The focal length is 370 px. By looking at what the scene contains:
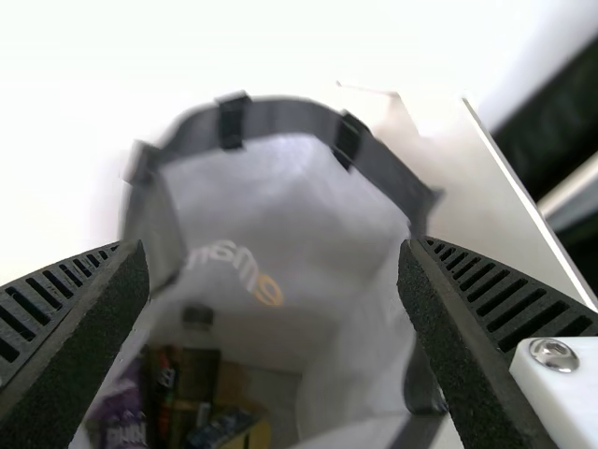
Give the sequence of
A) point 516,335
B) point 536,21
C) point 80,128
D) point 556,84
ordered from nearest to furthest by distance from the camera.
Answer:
point 516,335
point 80,128
point 536,21
point 556,84

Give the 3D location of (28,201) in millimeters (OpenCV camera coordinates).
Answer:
(-316, -26, 423)

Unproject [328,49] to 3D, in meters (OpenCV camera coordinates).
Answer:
(0.029, -0.174, 0.364)

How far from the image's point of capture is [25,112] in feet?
1.09

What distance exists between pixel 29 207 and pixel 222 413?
348 mm

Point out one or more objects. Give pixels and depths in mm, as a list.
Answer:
- bottle (197, 371): 487 mm

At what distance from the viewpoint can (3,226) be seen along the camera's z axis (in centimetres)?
45.1

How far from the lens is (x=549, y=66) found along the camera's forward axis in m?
0.65

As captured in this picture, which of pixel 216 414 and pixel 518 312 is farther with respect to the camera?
pixel 216 414

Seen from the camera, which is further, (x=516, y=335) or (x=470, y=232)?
(x=470, y=232)

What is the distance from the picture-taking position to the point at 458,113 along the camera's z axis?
0.30 m

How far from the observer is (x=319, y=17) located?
337 mm

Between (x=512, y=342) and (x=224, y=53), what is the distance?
33.9 cm

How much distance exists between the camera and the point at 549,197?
0.71m

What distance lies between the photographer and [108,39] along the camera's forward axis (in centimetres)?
29.8

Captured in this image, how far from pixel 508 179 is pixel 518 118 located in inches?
23.05

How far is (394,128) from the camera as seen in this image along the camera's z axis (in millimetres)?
388

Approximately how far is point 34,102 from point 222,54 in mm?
174
